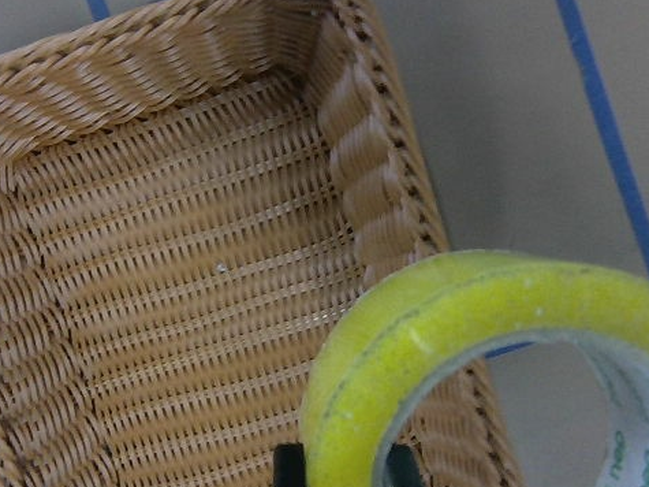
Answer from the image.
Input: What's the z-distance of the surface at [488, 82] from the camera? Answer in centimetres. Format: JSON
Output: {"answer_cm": 34}
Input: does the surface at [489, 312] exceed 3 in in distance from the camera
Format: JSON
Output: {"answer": true}
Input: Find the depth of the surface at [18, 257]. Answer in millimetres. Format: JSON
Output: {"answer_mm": 329}
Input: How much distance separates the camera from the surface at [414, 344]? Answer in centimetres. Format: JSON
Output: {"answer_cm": 14}
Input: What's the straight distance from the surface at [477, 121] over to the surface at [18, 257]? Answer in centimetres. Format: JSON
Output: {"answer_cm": 26}
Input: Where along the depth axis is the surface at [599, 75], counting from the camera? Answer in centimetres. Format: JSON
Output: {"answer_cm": 34}
